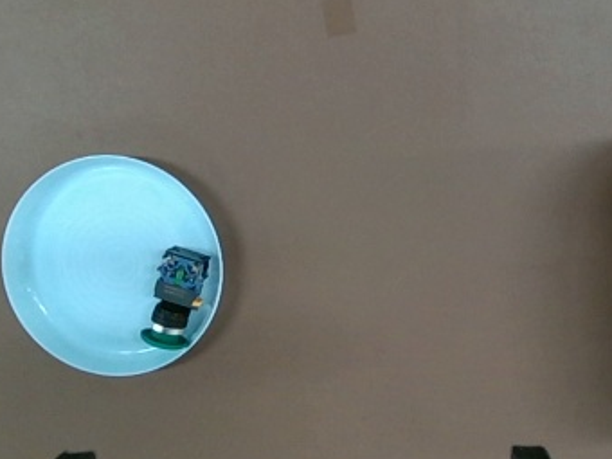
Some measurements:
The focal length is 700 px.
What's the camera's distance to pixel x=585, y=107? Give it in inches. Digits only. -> 21.2
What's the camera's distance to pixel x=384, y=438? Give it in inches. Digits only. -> 23.8
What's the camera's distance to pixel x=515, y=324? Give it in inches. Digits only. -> 22.6
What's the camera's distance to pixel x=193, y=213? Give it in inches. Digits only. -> 23.1
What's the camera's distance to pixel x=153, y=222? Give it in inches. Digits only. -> 23.3
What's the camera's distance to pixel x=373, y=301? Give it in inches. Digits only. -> 23.1
